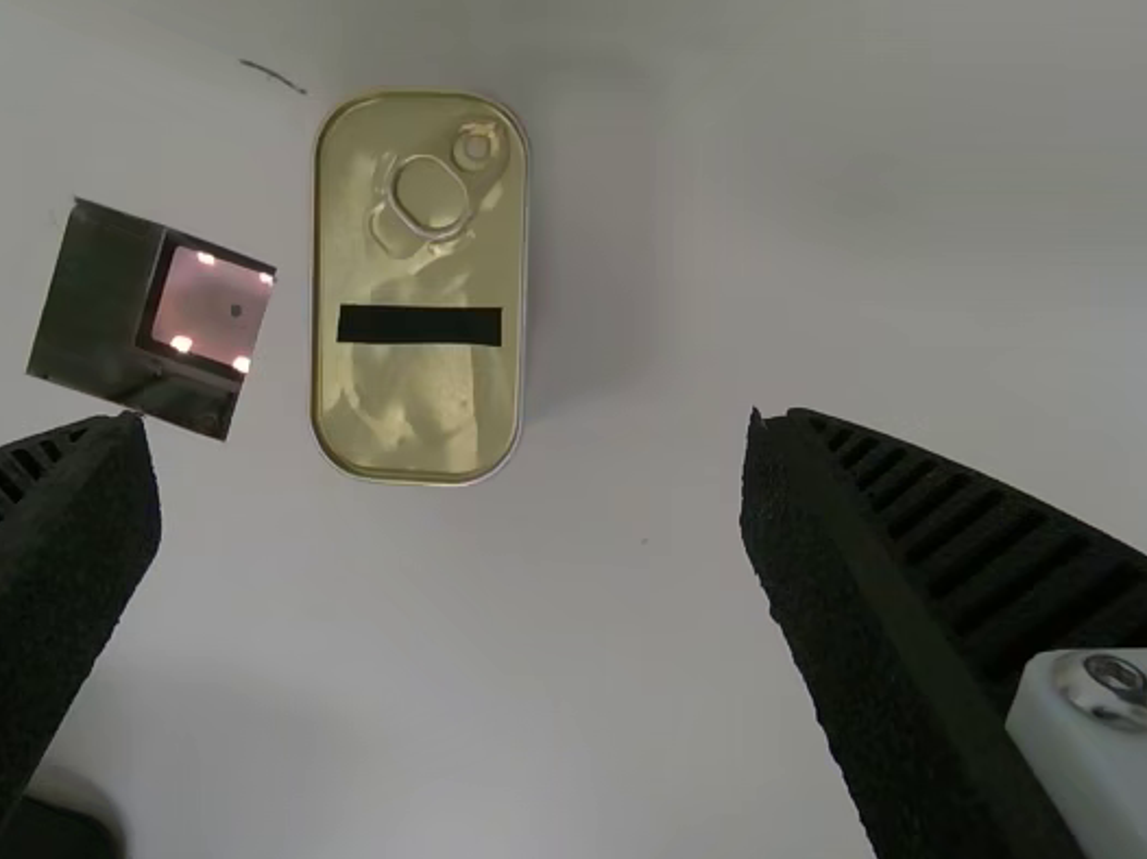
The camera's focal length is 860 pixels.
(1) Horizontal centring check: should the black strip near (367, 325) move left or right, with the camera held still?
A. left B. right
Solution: B
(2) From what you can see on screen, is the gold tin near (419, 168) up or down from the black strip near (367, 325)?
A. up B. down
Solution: A
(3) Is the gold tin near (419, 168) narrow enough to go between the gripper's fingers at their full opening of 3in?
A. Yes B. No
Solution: A
